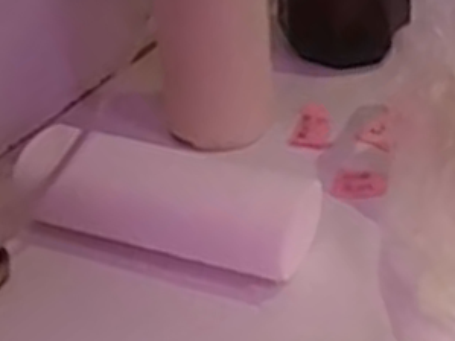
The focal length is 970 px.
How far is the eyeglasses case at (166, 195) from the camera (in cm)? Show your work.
Endpoints: (15, 163), (314, 233)
Actual size ≈ 15.1 cm
Size in pixels = sqrt((314 - 15)^2 + (233 - 163)^2) = 307 px
Distance = focal length * actual size / size in pixels = 970 * 15.1 / 307 = 47.7 cm
